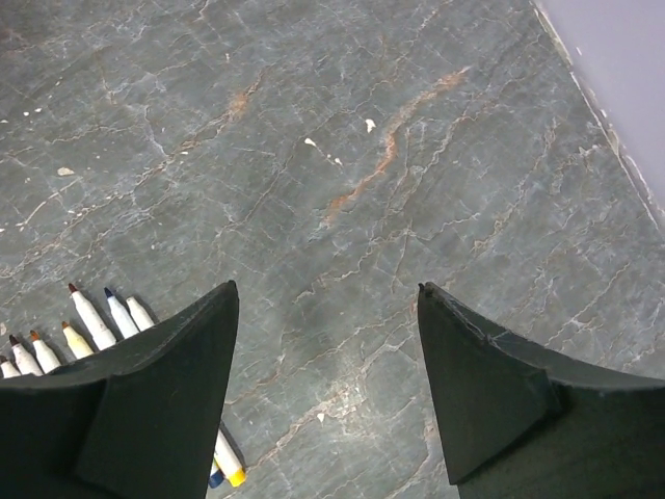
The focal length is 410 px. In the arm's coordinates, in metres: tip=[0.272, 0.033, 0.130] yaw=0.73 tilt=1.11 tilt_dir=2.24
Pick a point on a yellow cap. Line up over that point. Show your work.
Yellow cap: pixel (236, 478)
Spot straight below the gripper: (304, 315)
Gap right in the image ≈ -0.038 m
Gap up in the image ≈ -0.096 m
Image right, in the arm's axes = (cos(yaw), sin(yaw)) = (cos(0.73), sin(0.73)) = (0.745, 0.667)
Image up, in the arm's axes = (-sin(yaw), cos(yaw)) = (-0.667, 0.745)
Move = gap right · image right + gap up · image up = -0.038 · (0.745, 0.667) + (-0.096) · (-0.667, 0.745) = (0.036, -0.097) m
New position = tip + move = (0.272, 0.033) + (0.036, -0.097) = (0.308, -0.064) m
Length of the move = √(0.036² + (-0.097)²) = 0.103 m
Lined up already (within 0.02 m)? 0.103 ≥ 0.02, so no
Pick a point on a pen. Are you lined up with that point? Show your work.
Pen: pixel (102, 335)
Spot straight below the gripper: (304, 315)
Gap right in the image ≈ -0.120 m
Gap up in the image ≈ -0.014 m
Image right, in the arm's axes = (cos(yaw), sin(yaw)) = (cos(0.73), sin(0.73)) = (0.745, 0.667)
Image up, in the arm's axes = (-sin(yaw), cos(yaw)) = (-0.667, 0.745)
Move = gap right · image right + gap up · image up = -0.120 · (0.745, 0.667) + (-0.014) · (-0.667, 0.745) = (-0.080, -0.090) m
New position = tip + move = (0.272, 0.033) + (-0.080, -0.090) = (0.192, -0.057) m
Length of the move = √((-0.080)² + (-0.090)²) = 0.120 m
Lined up (within 0.02 m)? 0.120 ≥ 0.02, so no
